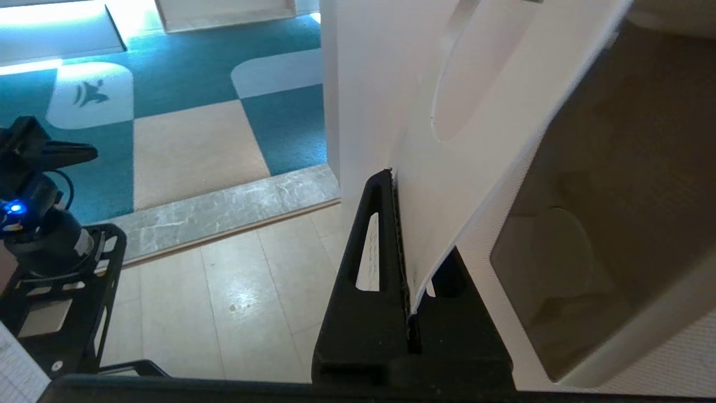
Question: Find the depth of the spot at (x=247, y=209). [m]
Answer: 1.37 metres

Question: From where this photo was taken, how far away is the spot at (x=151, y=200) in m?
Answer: 1.42 metres

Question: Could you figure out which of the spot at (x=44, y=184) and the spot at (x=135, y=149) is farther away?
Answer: the spot at (x=135, y=149)

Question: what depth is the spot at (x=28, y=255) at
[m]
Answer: 0.51 metres

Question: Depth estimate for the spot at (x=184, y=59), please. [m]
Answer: 2.29 metres

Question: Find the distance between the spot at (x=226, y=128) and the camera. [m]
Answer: 1.76 metres

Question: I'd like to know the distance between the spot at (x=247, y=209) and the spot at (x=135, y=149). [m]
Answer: 0.71 metres

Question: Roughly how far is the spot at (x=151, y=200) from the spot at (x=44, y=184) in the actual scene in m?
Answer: 1.01 metres

